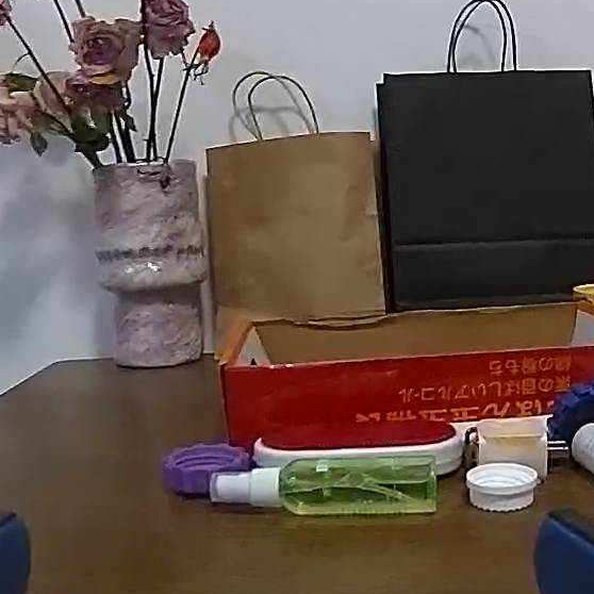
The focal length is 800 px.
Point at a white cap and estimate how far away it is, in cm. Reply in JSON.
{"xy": [499, 489], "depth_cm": 42.5}
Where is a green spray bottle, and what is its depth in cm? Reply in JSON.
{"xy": [352, 485], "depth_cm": 43.3}
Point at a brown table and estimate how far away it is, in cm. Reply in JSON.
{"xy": [99, 570], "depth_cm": 38.9}
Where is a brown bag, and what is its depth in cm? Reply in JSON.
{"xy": [295, 224], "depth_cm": 93.6}
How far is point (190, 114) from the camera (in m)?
0.99
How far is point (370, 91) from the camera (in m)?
0.97
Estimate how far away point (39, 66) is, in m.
0.97
